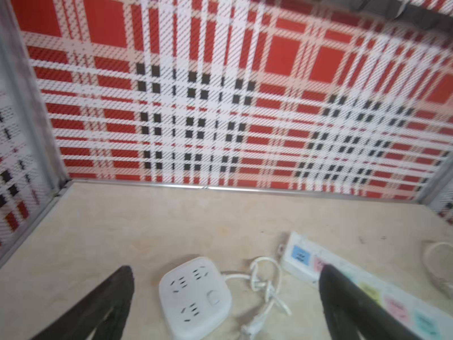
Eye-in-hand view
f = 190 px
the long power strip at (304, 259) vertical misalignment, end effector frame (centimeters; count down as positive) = 23.6
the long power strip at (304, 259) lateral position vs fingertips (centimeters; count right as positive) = 15.8
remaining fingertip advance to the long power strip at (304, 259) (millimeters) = 201
